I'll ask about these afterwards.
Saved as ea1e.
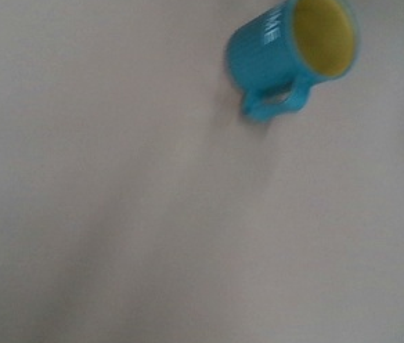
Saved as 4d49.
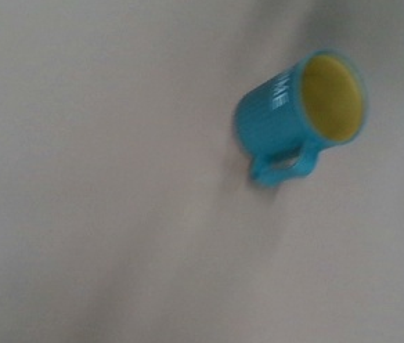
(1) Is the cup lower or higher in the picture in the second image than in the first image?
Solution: Lower.
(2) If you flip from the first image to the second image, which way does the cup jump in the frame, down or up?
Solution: Down.
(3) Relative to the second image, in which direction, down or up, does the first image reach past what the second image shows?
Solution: Down.
